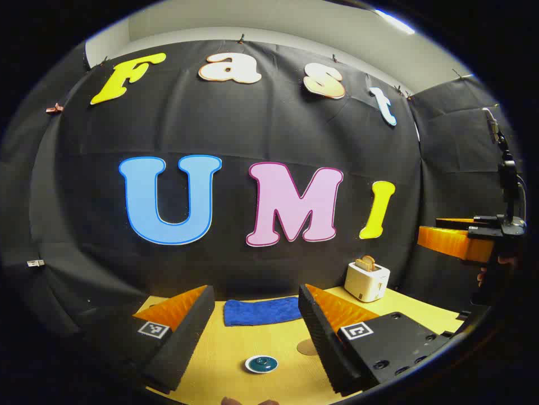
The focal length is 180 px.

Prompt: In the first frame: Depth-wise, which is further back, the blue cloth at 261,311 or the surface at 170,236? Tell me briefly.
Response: Farther: the blue cloth at 261,311

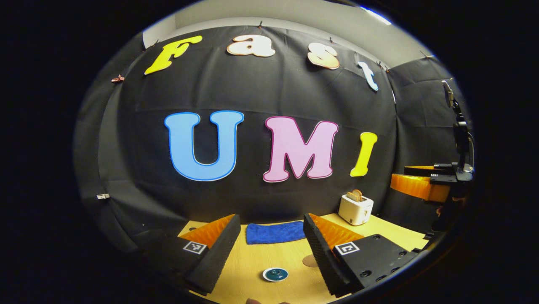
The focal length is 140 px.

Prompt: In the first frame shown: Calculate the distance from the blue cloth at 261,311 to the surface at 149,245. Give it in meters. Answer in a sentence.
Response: It's about 0.502 m.

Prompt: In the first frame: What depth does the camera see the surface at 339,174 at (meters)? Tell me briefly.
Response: Looks like 0.631 m.

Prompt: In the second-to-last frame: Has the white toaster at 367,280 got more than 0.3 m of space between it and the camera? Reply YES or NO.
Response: YES.

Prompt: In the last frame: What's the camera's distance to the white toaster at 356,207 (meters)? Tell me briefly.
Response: 0.570 m from the camera.

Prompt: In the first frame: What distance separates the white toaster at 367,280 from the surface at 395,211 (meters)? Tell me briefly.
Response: Best guess: 0.390 m.

